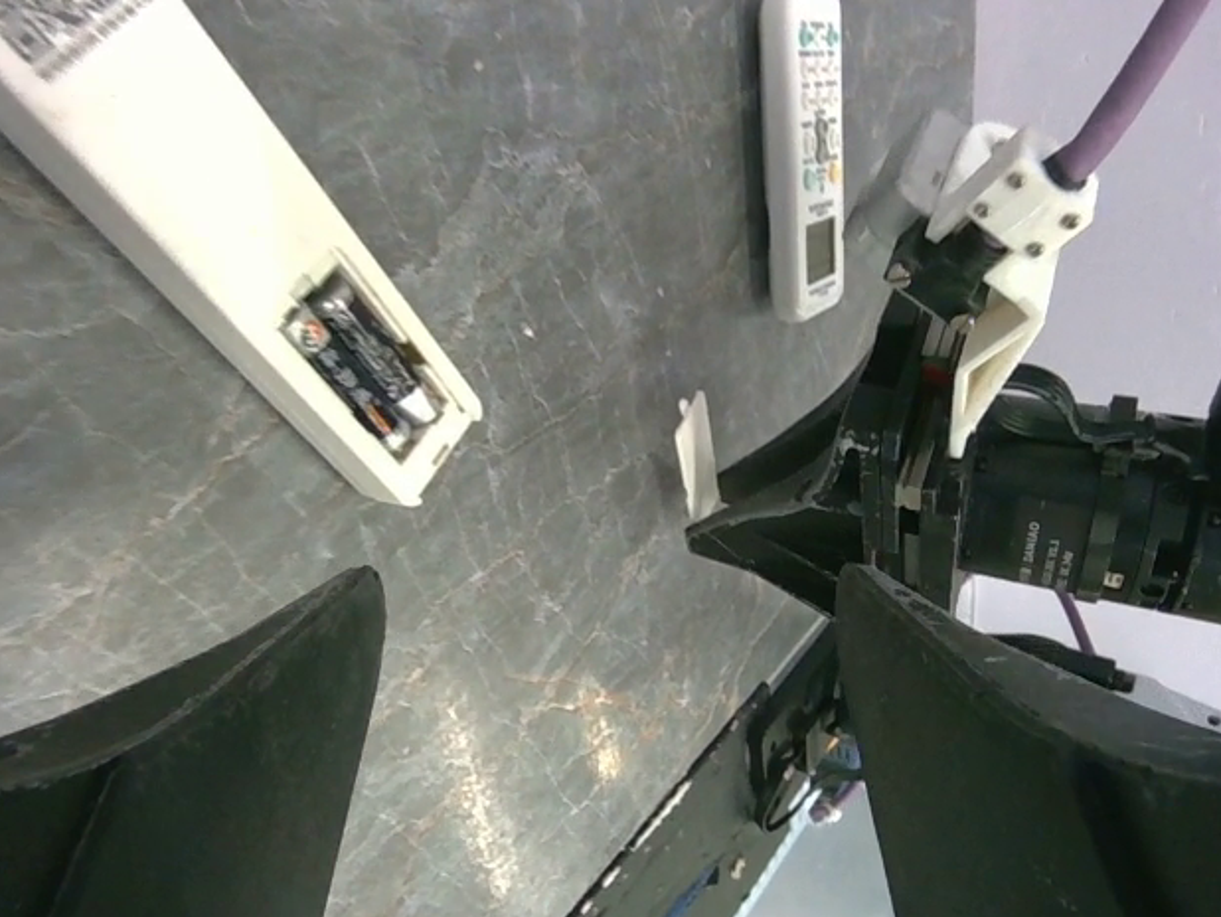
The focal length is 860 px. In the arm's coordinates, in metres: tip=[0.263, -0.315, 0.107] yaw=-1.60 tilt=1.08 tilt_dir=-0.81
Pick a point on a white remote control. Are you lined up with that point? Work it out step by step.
White remote control: pixel (799, 178)
Where the gripper would land if lowered vertically: (289, 507)
Gap right in the image ≈ 0.223 m
Gap up in the image ≈ 0.098 m
Image right, in the arm's axes = (cos(yaw), sin(yaw)) = (cos(-1.60), sin(-1.60)) = (-0.029, -1.000)
Image up, in the arm's axes = (-sin(yaw), cos(yaw)) = (1.000, -0.029)
Move = gap right × image right + gap up × image up = 0.223 × (-0.029, -1.000) + 0.098 × (1.000, -0.029) = (0.092, -0.226) m
New position = tip + move = (0.263, -0.315) + (0.092, -0.226) = (0.355, -0.541) m
Distance to move = √(0.092² + (-0.226)²) = 0.244 m
Lined up (within 0.02 m)? 0.244 ≥ 0.02, so no
